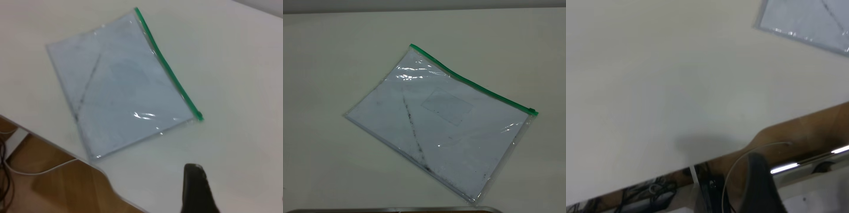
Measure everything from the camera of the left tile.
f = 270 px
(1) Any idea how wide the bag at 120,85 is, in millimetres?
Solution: About 234 mm
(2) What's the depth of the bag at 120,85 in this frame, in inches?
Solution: About 22.7 in
